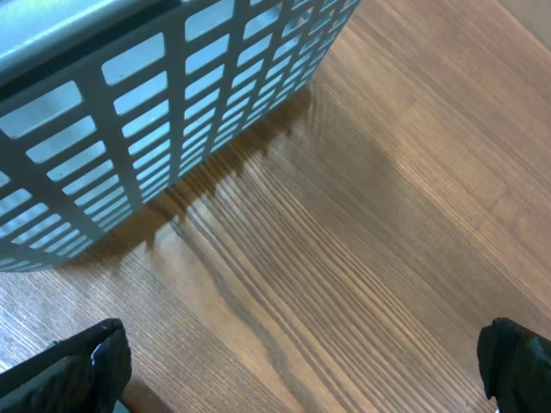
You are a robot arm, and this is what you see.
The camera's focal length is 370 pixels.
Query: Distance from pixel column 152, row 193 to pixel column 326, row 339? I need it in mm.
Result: Estimated: 208 mm.
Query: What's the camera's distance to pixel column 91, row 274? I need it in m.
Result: Its depth is about 0.334 m.
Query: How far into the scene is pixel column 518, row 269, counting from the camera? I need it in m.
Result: Pixel column 518, row 269 sits about 0.418 m away.
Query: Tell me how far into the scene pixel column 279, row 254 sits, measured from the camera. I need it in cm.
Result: 37.0 cm or so.
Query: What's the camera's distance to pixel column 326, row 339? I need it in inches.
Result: Somewhere near 13.9 in.
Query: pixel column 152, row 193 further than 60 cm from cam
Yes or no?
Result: No
